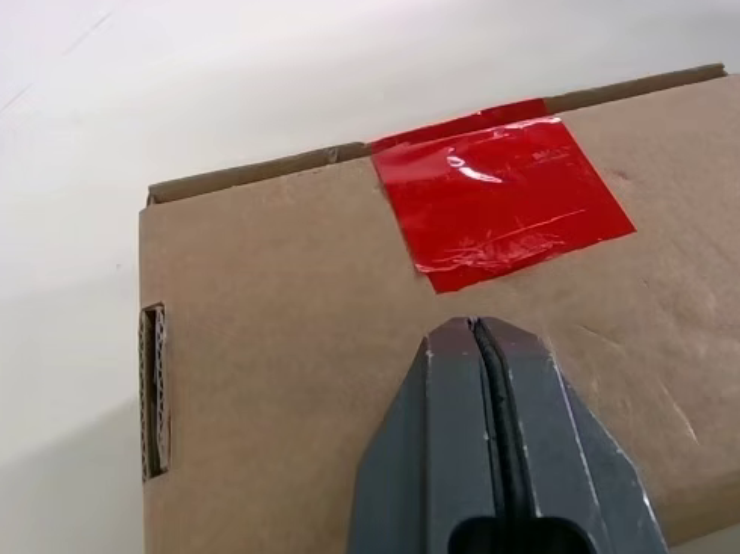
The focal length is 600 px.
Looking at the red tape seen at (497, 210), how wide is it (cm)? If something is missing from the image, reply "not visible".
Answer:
Close to 4 cm.
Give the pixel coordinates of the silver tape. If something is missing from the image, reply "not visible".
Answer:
not visible
